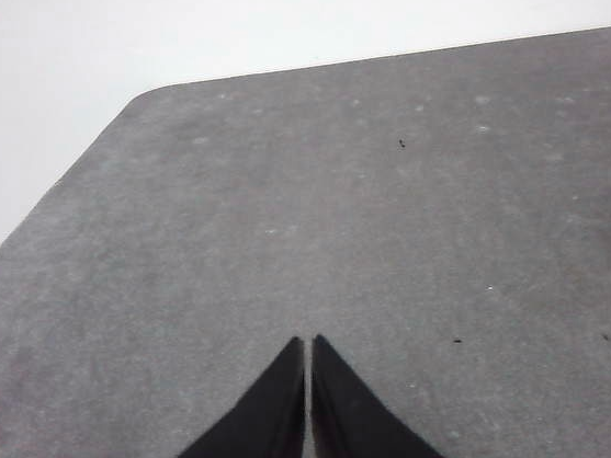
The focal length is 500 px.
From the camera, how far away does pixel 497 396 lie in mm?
234

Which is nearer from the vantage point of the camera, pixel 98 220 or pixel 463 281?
pixel 463 281

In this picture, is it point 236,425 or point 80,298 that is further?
point 80,298

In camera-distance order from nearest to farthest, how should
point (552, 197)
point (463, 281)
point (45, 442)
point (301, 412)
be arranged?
point (301, 412)
point (45, 442)
point (463, 281)
point (552, 197)

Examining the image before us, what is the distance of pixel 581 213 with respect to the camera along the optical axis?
0.343m

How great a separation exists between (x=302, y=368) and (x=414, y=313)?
19.3 cm

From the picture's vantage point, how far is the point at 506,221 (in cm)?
34.6

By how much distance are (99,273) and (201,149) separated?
7.98 inches

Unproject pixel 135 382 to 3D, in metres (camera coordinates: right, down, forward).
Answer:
(-0.093, 0.084, 0.273)

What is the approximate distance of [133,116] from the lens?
0.648 meters

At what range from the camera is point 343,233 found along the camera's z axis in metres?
0.362

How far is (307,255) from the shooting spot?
34.6 centimetres

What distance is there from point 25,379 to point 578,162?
1.370 feet

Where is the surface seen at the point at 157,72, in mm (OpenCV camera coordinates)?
(-212, -224, 719)

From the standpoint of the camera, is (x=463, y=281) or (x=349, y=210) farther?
(x=349, y=210)

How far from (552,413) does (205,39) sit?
633 mm

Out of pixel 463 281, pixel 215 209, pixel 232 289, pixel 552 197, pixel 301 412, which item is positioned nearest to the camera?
pixel 301 412

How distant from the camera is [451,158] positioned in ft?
1.420

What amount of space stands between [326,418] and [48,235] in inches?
15.59

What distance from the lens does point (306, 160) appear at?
0.470m

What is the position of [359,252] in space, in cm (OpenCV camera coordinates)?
(3.7, 1.6, 34.1)

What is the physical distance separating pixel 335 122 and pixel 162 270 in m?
0.267

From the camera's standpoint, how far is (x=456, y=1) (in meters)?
0.658
